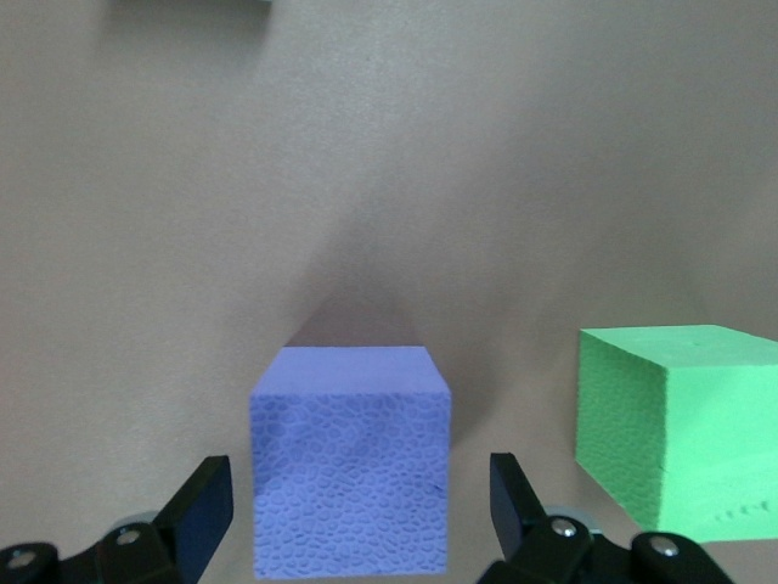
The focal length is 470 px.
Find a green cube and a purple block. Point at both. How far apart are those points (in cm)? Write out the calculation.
Green cube: at (678, 400), depth ~ 14.5 cm
Purple block: at (349, 420), depth ~ 13.8 cm
Difference in the image plane ~ 10.2 cm
Depth difference = 14.5 - 13.8 = 0.7 cm
Total distance = sqrt(difference in the image plane**2 + depth difference**2) = sqrt(10.2**2 + 0.7**2) = 10.2 cm
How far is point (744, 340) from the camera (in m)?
0.179
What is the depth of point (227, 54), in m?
0.178
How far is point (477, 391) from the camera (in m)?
0.201
